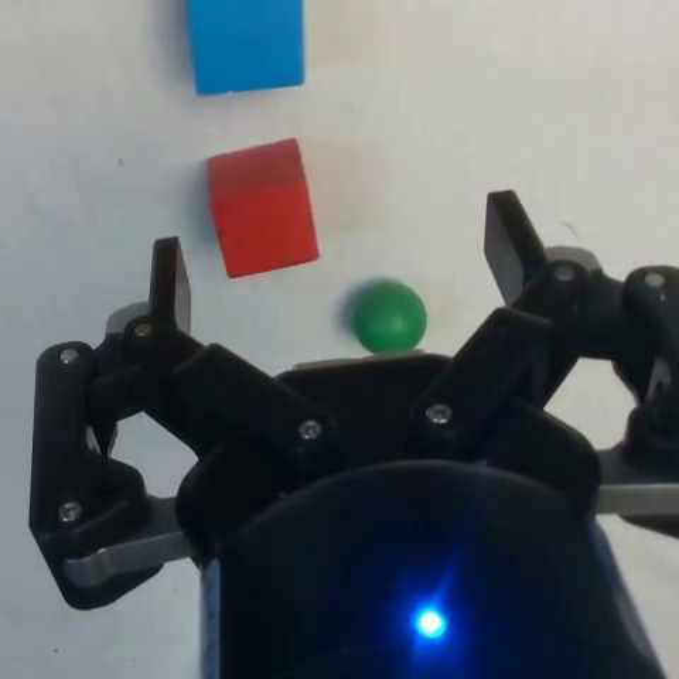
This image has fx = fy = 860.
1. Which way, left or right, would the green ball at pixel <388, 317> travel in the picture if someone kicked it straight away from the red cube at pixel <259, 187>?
Right
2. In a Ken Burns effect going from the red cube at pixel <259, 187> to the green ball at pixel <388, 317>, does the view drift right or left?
Right
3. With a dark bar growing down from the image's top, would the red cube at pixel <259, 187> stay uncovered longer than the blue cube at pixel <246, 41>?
Yes
